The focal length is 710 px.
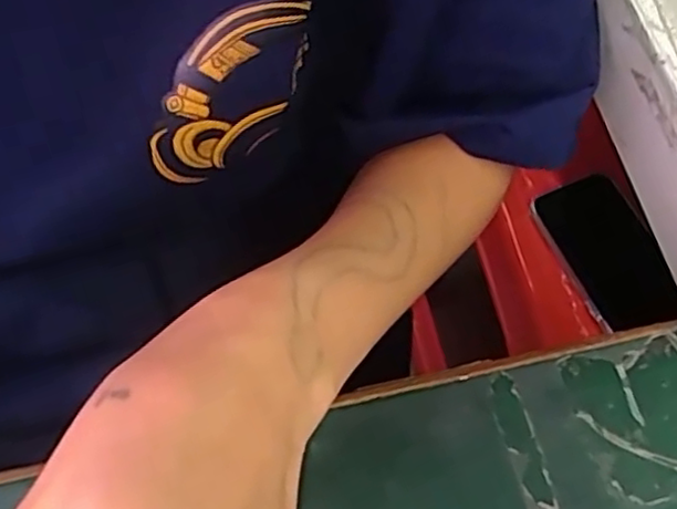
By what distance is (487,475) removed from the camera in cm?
22.2

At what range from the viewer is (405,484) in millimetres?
221

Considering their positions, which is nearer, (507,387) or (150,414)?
(150,414)

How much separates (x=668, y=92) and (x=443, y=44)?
104mm

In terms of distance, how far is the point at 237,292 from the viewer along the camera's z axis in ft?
0.693

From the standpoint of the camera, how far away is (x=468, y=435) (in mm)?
227

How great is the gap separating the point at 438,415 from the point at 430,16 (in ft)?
0.450

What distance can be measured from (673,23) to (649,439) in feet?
0.591

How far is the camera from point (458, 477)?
22.2cm

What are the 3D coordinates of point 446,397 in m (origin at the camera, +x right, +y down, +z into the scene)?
(0.037, 0.047, 0.234)

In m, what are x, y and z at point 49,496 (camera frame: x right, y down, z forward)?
(-0.066, 0.056, 0.175)

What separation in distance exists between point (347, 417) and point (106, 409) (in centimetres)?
7.7

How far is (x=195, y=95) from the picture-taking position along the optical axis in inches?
9.25

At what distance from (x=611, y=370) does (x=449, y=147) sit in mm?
117

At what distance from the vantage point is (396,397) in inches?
9.20

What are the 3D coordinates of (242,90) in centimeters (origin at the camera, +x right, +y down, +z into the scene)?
(-3.0, -5.5, 23.9)

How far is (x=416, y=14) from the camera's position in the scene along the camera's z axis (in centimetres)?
24.5

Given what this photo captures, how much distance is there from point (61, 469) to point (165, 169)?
11.1 cm

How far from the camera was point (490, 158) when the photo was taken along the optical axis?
1.010 ft
